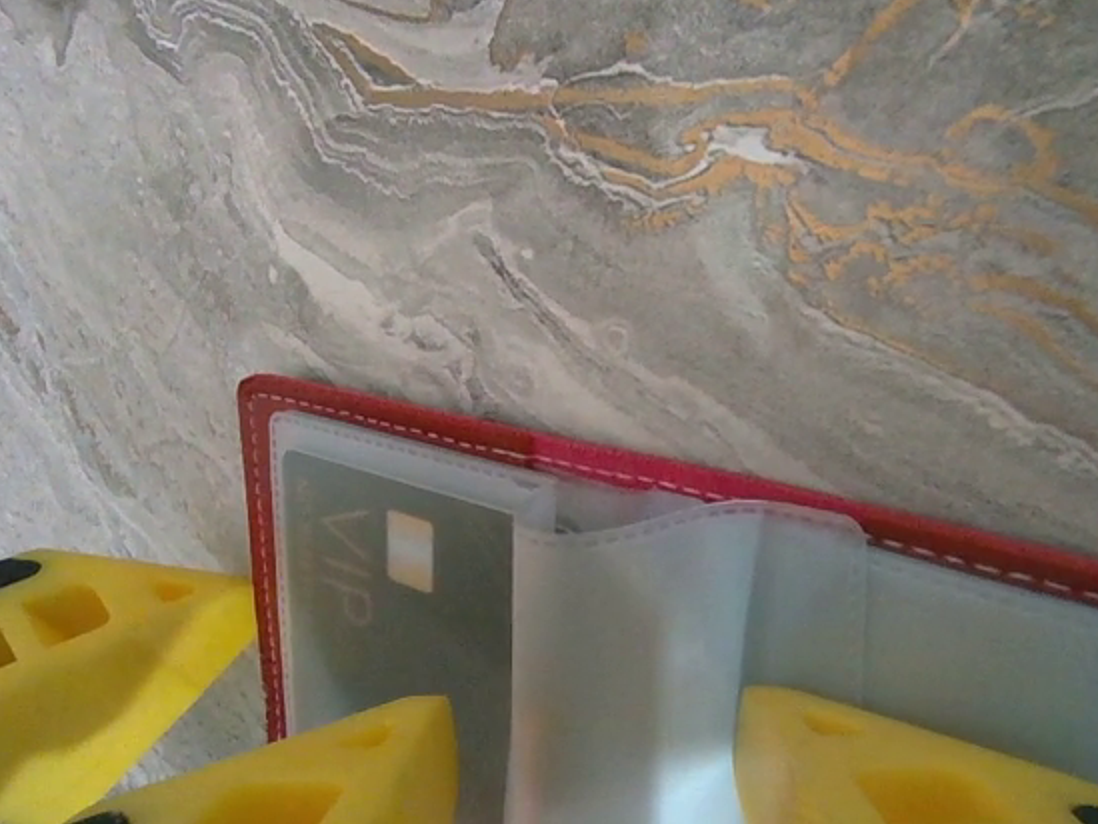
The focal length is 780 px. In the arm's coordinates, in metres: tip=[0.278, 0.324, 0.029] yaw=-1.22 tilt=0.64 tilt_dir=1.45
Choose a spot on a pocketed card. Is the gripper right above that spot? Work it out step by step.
Pocketed card: pixel (381, 593)
Where the gripper would land: (599, 728)
Error right in the image: about -0.043 m
Error up in the image: about 0.007 m
Image right, in the arm's axes = (cos(yaw), sin(yaw)) = (cos(-1.22), sin(-1.22)) = (0.344, -0.939)
Image up, in the arm's axes = (-sin(yaw), cos(yaw)) = (0.939, 0.344)
Move = error right * image right + error up * image up = -0.043 * (0.344, -0.939) + 0.007 * (0.939, 0.344) = (-0.008, 0.043) m
Goal = tip + move = (0.278, 0.324) + (-0.008, 0.043) = (0.270, 0.367) m
Distance to move = sqrt((-0.008)^2 + 0.043^2) = 0.044 m
Lined up (within 0.02 m)? 0.044 >= 0.02, so no
